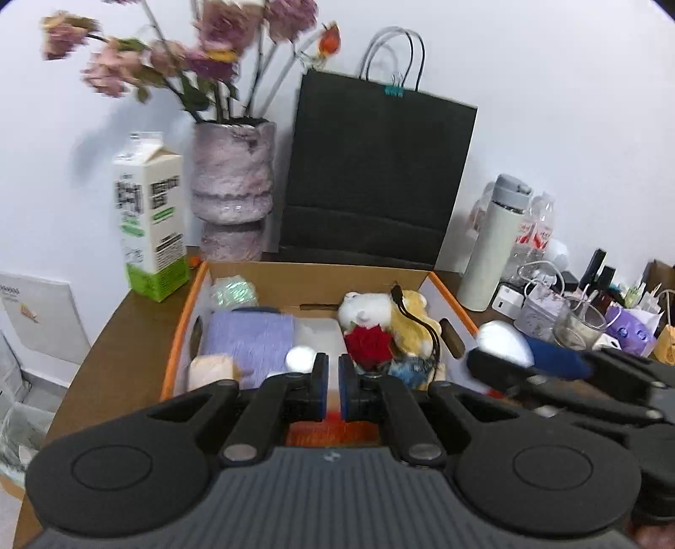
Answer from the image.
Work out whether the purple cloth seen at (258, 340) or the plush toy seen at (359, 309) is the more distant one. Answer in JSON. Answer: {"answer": "plush toy"}
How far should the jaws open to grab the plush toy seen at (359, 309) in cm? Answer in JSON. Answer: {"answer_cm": 4.5}
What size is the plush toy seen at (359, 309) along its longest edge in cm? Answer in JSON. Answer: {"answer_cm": 6.8}
